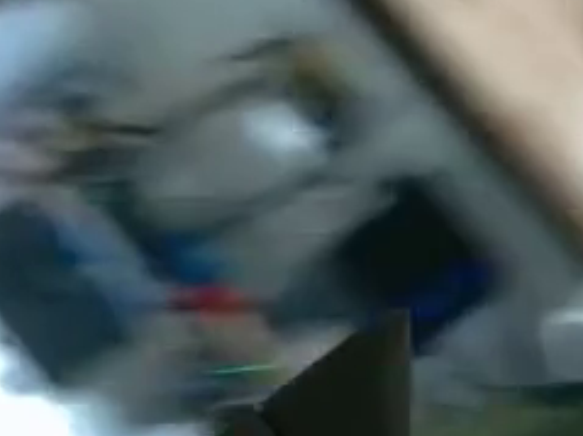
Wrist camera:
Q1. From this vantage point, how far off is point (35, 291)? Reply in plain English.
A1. Its depth is about 3.015 m.

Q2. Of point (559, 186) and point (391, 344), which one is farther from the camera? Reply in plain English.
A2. I'd go with point (559, 186).

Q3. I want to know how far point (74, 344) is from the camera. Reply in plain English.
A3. Its depth is about 2.999 m.

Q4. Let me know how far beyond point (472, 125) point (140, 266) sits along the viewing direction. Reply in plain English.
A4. Depth difference is 2.595 m.

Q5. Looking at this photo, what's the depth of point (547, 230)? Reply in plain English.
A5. About 0.463 m from the camera.

